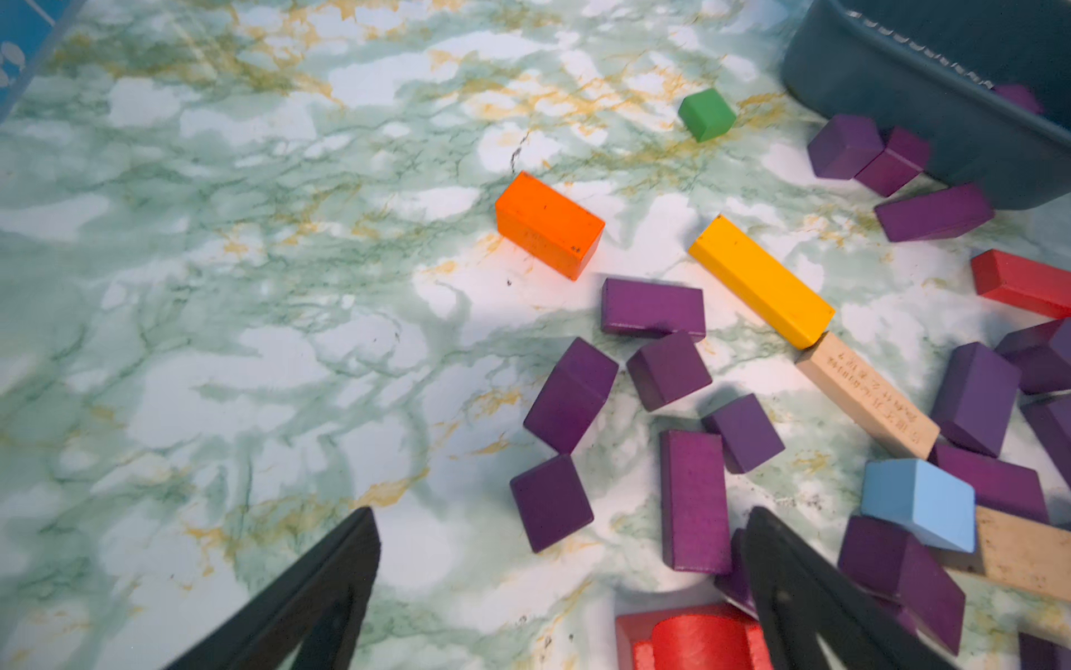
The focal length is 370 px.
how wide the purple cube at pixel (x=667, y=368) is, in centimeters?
The purple cube at pixel (x=667, y=368): about 3.6 centimeters.
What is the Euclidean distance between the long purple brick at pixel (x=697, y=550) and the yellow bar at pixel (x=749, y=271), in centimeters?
That's roughly 15.3 centimeters.
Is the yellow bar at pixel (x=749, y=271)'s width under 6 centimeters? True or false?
True.
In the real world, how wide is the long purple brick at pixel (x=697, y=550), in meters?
About 0.032 meters across.
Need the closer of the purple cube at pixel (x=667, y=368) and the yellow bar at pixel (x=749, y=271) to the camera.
The purple cube is in front.
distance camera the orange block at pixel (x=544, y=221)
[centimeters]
Estimated at 21.5 centimeters.
